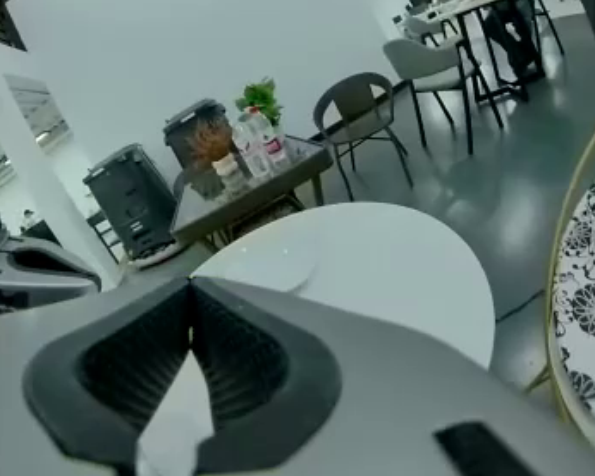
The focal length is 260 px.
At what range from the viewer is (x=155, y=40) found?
1.816 metres

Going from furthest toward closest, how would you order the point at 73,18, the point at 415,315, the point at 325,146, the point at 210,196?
1. the point at 73,18
2. the point at 210,196
3. the point at 325,146
4. the point at 415,315

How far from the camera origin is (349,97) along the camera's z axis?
1.710 meters

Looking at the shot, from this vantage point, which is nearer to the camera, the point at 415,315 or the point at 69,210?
the point at 415,315

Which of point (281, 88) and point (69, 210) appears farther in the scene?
point (281, 88)

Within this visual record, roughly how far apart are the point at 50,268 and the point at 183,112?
2076 mm

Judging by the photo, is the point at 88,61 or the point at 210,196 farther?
the point at 88,61

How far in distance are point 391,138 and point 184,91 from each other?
196.3 centimetres

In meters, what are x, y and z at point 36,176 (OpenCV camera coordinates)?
(-2.161, -0.378, 1.435)

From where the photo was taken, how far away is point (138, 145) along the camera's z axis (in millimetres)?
1964

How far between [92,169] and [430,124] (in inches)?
115.38

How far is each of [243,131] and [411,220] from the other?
0.641m

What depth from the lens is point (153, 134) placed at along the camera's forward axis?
2216 mm

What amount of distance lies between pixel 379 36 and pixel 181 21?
7.598 ft

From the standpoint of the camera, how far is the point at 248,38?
2.121 m

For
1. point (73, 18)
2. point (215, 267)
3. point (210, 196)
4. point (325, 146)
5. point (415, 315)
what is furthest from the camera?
point (73, 18)

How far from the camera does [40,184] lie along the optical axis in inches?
57.92

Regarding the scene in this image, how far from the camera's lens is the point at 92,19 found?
147.1 centimetres

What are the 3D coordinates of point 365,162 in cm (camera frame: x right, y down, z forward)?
(56.1, -57.1, 211.7)

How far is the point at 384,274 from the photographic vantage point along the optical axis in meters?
0.379

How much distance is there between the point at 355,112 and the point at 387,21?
389.8 centimetres

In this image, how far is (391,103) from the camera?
1.485 m

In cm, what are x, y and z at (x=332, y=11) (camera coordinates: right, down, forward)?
(61.0, -240.8, 230.9)
